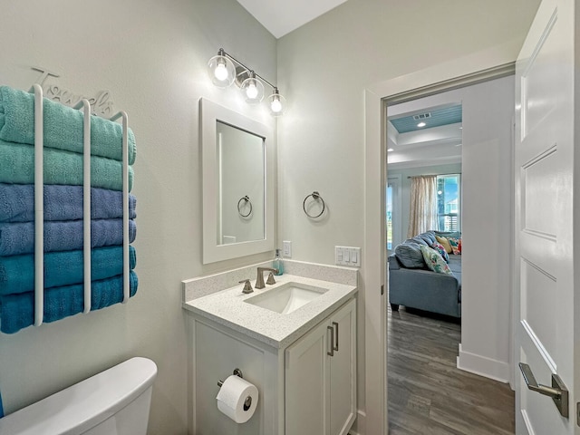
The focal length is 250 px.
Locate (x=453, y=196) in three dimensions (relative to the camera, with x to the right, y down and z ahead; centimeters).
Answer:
(416, -54, 632)

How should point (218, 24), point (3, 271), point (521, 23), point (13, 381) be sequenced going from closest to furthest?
point (3, 271) → point (13, 381) → point (521, 23) → point (218, 24)

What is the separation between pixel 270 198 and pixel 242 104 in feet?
2.11

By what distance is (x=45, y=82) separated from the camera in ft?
2.84

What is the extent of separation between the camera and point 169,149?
48.3 inches

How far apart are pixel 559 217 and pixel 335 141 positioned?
3.81 feet

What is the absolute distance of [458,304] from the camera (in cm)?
295

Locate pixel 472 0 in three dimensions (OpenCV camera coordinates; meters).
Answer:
(0.88, -1.05, 1.20)

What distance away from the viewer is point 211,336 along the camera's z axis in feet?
3.91

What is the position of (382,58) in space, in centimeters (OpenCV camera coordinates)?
(54, -93, 145)

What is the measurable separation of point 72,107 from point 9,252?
1.75ft

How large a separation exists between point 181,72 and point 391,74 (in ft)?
3.77

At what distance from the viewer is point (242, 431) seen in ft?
3.49

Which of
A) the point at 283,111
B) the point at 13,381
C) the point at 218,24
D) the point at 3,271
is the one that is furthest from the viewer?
the point at 283,111

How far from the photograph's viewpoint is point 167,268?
3.99 ft

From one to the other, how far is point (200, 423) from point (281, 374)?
66cm

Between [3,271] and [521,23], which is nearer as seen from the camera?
[3,271]

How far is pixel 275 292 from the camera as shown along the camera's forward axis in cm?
154

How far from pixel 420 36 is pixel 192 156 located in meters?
1.38

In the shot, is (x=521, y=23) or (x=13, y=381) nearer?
(x=13, y=381)

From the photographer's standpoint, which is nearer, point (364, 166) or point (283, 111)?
point (364, 166)

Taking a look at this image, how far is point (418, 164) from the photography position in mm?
6348

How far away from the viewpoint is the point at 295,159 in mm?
1790
